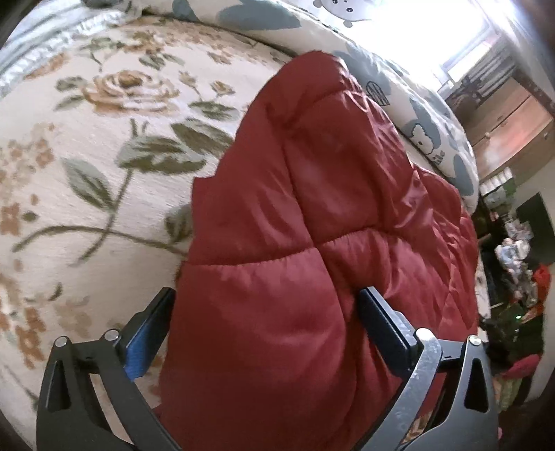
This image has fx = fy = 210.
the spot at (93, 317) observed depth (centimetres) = 10
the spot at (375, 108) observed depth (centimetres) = 14
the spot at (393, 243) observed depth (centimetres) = 12
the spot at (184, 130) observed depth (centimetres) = 20
